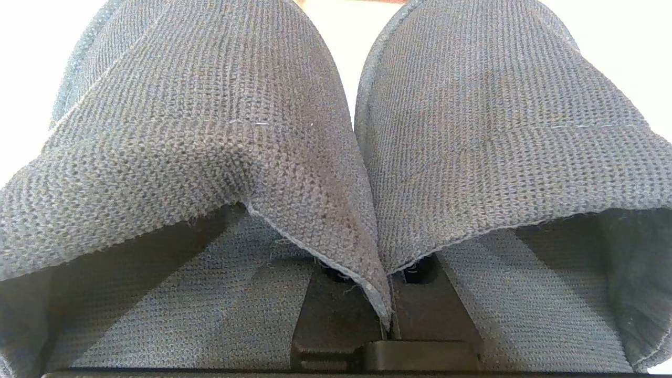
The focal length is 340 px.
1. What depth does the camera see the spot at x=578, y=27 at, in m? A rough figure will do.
Somewhere near 0.55 m.
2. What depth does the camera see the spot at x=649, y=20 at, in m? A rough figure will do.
Somewhere near 0.55 m.
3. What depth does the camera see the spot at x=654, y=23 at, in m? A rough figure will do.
Somewhere near 0.55 m.
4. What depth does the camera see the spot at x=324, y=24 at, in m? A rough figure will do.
Somewhere near 0.54 m.
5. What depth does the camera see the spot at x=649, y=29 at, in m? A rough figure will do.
Somewhere near 0.55 m.
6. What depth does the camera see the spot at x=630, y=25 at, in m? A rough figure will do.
Somewhere near 0.55 m.
